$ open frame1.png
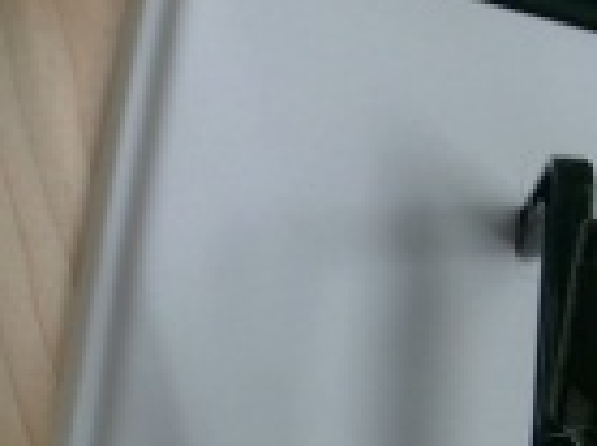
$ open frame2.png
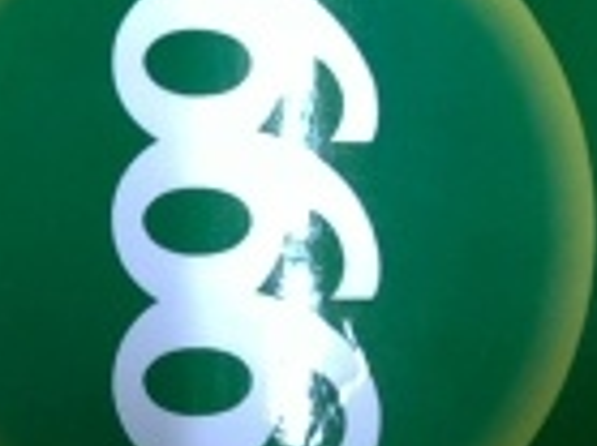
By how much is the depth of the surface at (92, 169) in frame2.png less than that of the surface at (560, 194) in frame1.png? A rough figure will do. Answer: 12 centimeters
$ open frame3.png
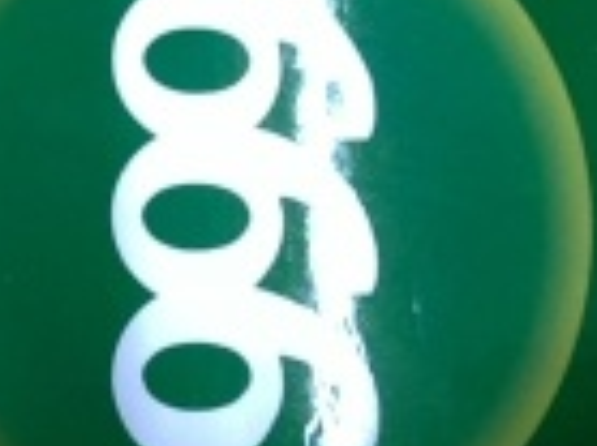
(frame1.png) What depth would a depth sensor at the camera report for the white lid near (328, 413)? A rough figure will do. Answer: About 19 centimeters
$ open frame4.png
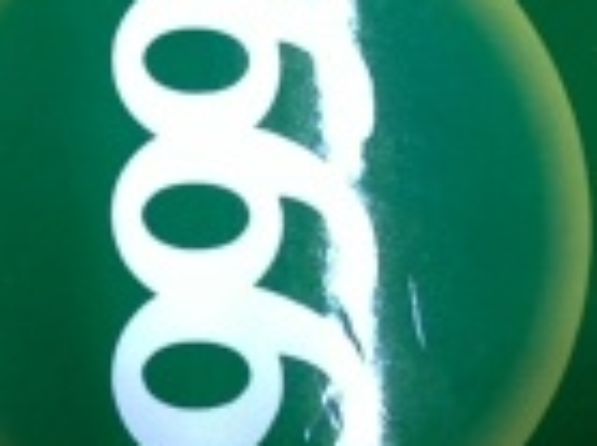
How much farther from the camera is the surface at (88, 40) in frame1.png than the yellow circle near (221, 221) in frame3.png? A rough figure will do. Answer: 15 centimeters
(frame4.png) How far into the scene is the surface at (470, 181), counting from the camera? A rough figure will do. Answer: About 7 centimeters
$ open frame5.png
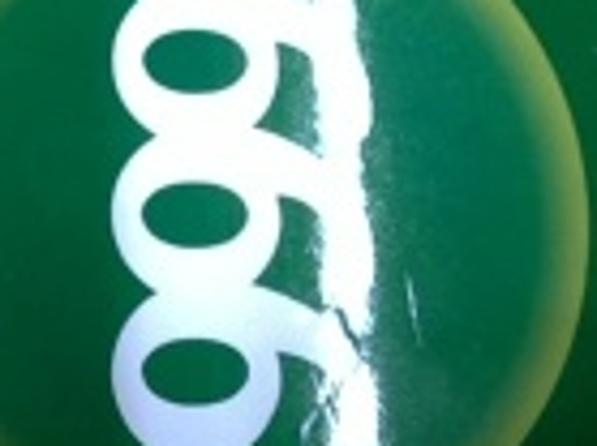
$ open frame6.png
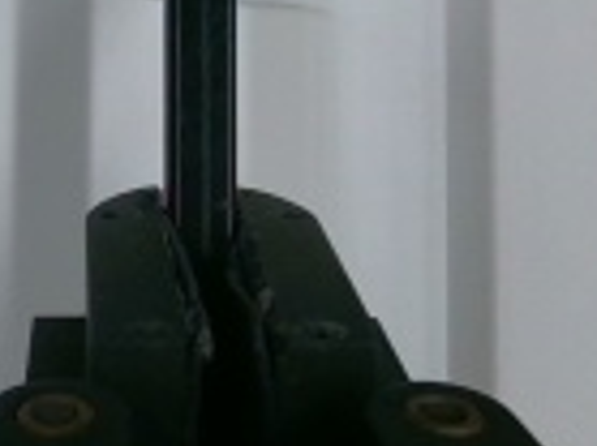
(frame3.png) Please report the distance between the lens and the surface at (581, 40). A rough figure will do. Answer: About 7 centimeters
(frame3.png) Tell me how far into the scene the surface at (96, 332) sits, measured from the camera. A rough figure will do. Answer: About 6 centimeters
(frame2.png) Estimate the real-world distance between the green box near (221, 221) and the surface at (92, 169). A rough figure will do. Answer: About 1 centimeter
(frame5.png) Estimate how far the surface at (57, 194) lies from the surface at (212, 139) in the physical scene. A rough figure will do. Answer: About 1 centimeter
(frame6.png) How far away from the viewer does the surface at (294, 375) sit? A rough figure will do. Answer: About 8 centimeters
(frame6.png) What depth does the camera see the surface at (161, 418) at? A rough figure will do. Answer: About 8 centimeters
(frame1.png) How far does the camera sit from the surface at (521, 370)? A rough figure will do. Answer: About 21 centimeters
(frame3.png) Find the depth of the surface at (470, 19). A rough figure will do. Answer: About 7 centimeters
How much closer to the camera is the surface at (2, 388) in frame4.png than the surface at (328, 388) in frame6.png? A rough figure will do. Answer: 2 centimeters
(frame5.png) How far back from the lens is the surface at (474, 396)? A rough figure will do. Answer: About 7 centimeters
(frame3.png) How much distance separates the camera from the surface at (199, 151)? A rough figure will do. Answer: About 6 centimeters
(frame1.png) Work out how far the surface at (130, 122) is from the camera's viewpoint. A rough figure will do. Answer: About 19 centimeters
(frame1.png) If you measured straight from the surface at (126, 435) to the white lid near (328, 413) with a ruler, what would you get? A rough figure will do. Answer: About 4 centimeters
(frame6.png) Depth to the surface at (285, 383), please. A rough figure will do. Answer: About 8 centimeters
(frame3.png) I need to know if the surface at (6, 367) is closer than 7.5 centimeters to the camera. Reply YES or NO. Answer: YES
